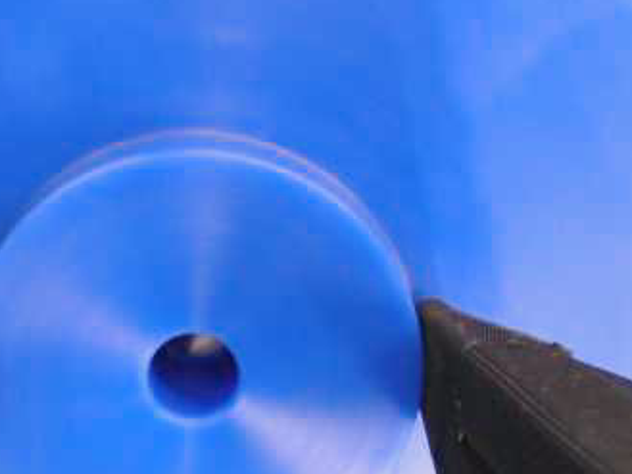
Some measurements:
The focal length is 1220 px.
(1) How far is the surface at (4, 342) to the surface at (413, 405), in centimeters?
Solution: 5.5
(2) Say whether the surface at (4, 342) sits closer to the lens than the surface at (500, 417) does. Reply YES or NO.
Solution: NO
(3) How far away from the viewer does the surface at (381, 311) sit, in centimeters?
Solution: 15.9
